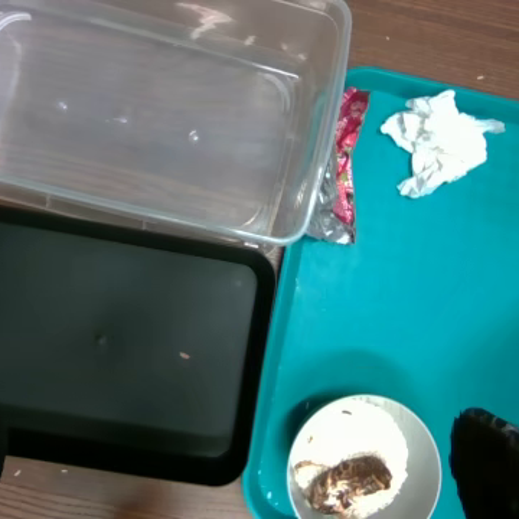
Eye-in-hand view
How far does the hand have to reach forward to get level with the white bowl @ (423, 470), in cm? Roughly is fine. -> 19 centimeters ahead.
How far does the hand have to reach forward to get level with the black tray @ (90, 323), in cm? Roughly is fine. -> 26 centimeters ahead.
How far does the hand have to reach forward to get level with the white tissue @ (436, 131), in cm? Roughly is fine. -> 34 centimeters ahead.
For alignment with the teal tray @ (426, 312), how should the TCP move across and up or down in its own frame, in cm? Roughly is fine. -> Aligning the claw with the teal tray @ (426, 312) in the tool frame takes 17 centimeters right and 15 centimeters down.
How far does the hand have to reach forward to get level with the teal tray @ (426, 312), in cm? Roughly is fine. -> 29 centimeters ahead.
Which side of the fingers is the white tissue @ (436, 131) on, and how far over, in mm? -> Approximately 177 millimeters right.
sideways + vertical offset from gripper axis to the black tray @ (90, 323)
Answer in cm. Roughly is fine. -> Move 12 centimeters left and 15 centimeters down.
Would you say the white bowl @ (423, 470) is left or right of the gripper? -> For the white bowl @ (423, 470), it's right.
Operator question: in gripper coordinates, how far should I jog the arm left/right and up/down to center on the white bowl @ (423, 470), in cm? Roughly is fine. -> The gripper should go 16 centimeters right and 25 centimeters down.
